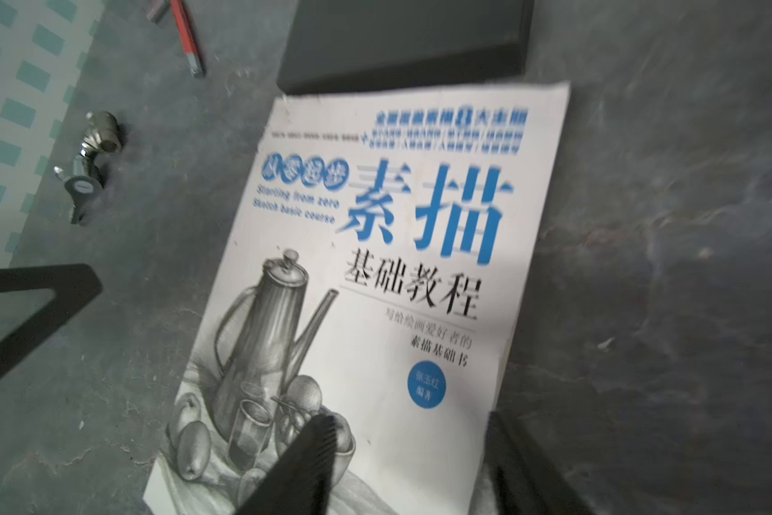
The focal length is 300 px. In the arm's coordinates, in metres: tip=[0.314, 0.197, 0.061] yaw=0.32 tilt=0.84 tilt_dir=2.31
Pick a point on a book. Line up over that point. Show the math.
Book: pixel (364, 302)
Where the gripper would land: (454, 415)
Error right in the picture ≈ -0.042 m
Error up in the picture ≈ 0.048 m
Picture right, in the arm's axes = (cos(yaw), sin(yaw)) = (cos(0.32), sin(0.32)) = (0.949, 0.315)
Picture up, in the arm's axes = (-sin(yaw), cos(yaw)) = (-0.315, 0.949)
Move = error right × picture right + error up × picture up = -0.042 × (0.949, 0.315) + 0.048 × (-0.315, 0.949) = (-0.055, 0.032) m
New position = tip + move = (0.314, 0.197) + (-0.055, 0.032) = (0.259, 0.229) m
Distance to move = √((-0.055)² + 0.032²) = 0.064 m
Lined up to begin with (within 0.02 m)? 0.064 ≥ 0.02, so no
